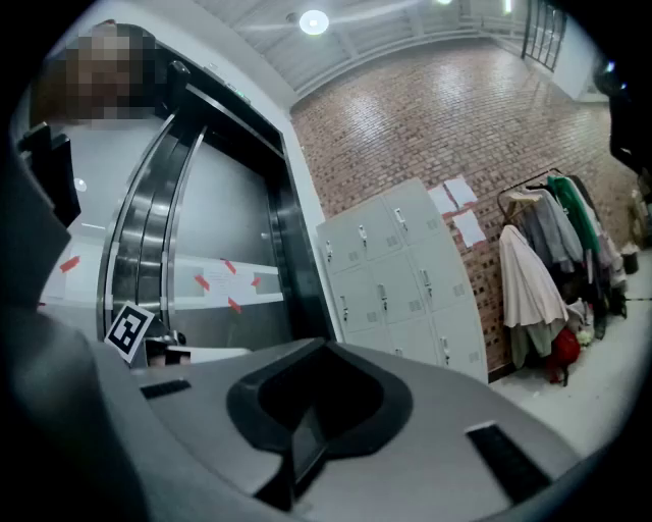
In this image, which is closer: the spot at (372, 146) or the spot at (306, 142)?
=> The spot at (372, 146).
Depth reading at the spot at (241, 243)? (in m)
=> Approx. 0.863 m.
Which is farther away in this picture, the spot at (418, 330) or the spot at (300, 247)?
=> The spot at (300, 247).
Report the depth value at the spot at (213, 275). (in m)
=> Approx. 0.646 m.
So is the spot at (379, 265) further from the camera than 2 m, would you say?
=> Nope.
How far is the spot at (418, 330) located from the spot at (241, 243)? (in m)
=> Approx. 1.213 m.
